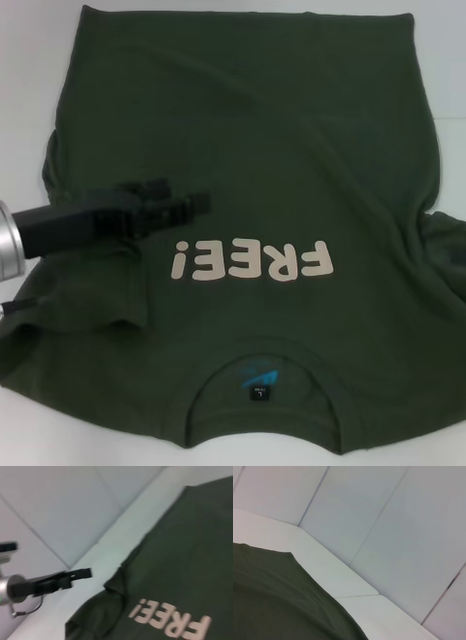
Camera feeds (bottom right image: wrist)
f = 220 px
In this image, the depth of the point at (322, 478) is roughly 111.3 centimetres.
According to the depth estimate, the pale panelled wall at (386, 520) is 91.3 centimetres from the camera.
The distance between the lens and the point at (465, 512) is 76.1 centimetres.
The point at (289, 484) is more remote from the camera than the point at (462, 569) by 25.4 centimetres.
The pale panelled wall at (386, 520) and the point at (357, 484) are 23.1 centimetres apart.
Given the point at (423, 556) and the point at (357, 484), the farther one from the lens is the point at (357, 484).
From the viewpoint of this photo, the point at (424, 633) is 72.8 centimetres away.
